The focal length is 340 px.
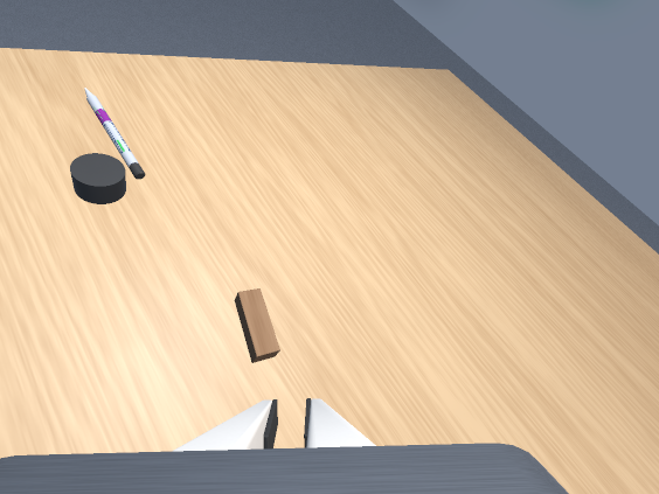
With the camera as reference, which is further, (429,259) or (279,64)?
(279,64)

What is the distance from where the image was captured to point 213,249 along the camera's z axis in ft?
0.919

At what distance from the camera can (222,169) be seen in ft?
1.107

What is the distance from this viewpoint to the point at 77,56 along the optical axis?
346mm

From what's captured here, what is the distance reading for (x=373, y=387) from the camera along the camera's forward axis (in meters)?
0.269

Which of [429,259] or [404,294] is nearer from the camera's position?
[404,294]

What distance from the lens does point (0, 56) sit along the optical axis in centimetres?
30.4

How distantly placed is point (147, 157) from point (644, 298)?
731 mm

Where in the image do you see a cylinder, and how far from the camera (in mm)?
(98, 178), 251 mm

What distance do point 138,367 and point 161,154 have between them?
0.199 metres

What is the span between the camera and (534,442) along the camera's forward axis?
11.92 inches

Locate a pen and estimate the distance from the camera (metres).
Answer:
(115, 136), 0.295 metres

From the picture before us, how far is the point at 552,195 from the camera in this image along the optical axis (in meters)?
0.652

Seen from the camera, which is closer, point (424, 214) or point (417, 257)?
point (417, 257)

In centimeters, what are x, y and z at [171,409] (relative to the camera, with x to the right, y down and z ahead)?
(-9.7, 9.9, 20.4)

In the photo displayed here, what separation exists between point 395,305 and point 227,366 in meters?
0.167

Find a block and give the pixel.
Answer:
[256,325]

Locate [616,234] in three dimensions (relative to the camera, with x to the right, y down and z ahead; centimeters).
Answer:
(55.0, -2.5, 66.8)

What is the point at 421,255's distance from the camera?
38.8 centimetres

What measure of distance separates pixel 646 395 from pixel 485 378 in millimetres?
246
